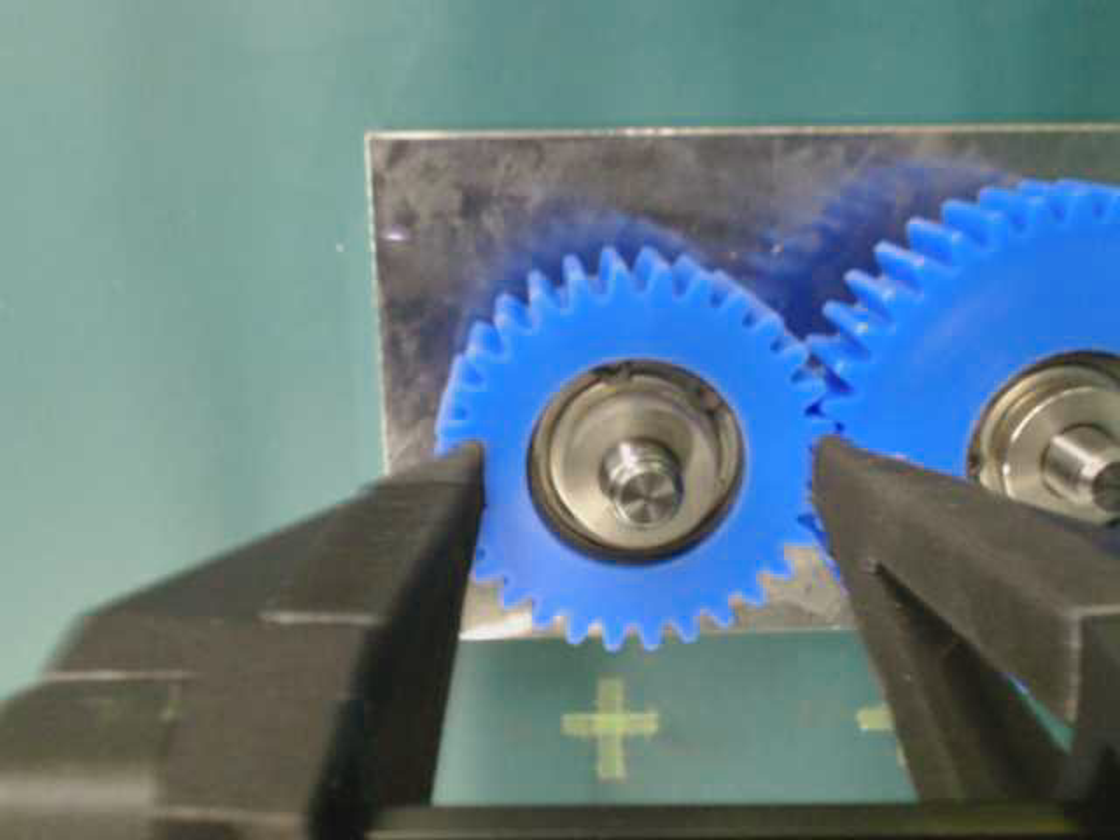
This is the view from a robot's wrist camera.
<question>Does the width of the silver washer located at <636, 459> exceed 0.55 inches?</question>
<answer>Yes.</answer>
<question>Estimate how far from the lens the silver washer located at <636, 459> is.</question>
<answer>About 6.8 inches.</answer>
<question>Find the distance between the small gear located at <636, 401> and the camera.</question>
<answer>About 7.1 inches.</answer>
